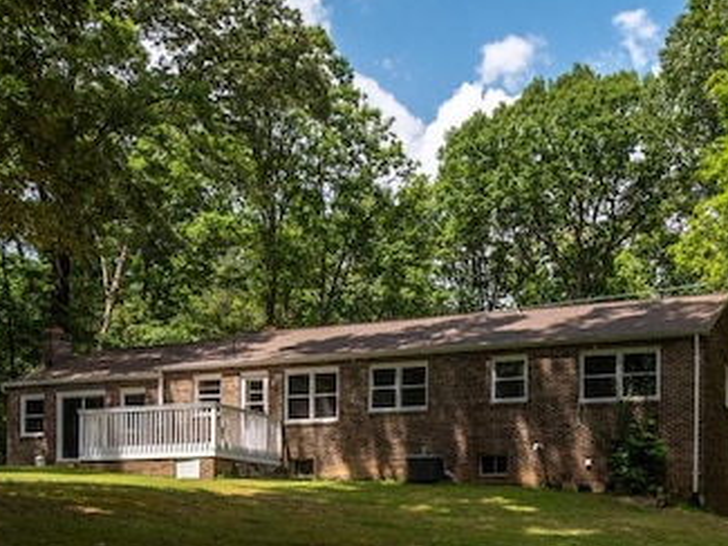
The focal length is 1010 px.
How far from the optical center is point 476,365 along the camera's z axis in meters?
23.5

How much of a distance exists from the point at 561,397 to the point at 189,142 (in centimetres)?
1422

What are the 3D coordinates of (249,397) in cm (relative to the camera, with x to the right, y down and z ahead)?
(-290, 319, 2674)

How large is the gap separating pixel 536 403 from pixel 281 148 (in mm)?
18862

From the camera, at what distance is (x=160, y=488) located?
53.3 feet

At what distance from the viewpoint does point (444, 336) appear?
24.8 meters

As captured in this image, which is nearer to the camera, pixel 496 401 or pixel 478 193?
pixel 496 401

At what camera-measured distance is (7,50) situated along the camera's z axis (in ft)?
47.3

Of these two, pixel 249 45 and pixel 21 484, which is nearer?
pixel 21 484

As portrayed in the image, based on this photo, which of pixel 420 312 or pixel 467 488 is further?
pixel 420 312

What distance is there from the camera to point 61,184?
14.4m

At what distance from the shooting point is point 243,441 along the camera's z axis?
81.1 feet

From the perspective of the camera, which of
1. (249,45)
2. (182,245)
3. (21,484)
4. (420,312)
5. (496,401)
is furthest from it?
(420,312)

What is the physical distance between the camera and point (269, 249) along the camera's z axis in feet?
127

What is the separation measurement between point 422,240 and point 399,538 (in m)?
31.3

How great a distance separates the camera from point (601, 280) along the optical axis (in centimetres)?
4296

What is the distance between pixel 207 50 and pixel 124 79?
8.04 ft

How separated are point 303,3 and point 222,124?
15.0ft

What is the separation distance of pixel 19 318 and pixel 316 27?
1513 centimetres

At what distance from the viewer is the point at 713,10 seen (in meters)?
22.8

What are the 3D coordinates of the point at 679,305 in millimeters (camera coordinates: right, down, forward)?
(7334, 762, 23018)

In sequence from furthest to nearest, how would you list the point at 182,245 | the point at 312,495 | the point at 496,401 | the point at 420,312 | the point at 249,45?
the point at 420,312 → the point at 182,245 → the point at 249,45 → the point at 496,401 → the point at 312,495

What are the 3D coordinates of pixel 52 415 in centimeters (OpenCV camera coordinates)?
(-851, 390, 2919)
